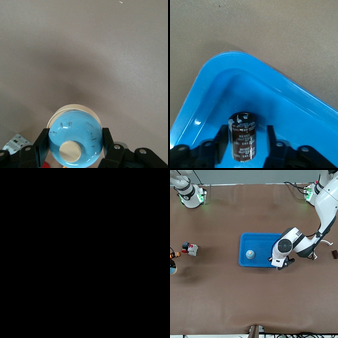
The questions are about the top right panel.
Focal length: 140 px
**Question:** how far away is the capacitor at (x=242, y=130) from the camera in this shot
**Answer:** Approximately 13.5 cm.

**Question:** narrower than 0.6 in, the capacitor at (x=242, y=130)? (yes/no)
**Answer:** no

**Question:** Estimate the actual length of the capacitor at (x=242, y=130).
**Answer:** 5.1 cm, roughly.

